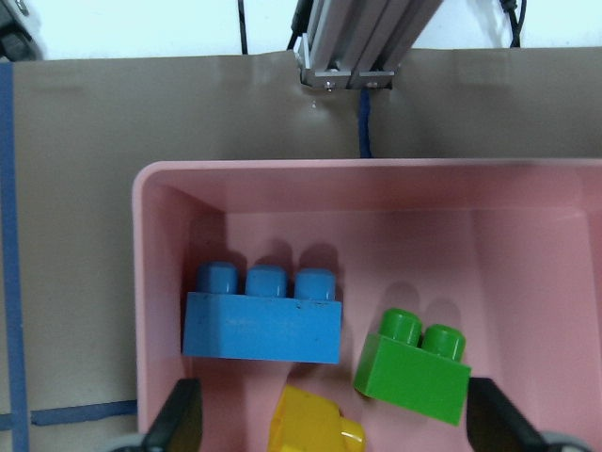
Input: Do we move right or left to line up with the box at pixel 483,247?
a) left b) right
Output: b)
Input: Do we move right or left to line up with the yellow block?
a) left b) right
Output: a)
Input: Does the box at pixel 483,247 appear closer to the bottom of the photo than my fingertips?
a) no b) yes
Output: a)
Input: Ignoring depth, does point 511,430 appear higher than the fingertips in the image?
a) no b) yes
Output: a)
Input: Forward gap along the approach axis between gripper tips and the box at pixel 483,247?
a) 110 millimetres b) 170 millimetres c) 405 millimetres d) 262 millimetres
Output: b)
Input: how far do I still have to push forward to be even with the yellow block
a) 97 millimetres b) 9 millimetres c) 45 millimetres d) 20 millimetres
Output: a)
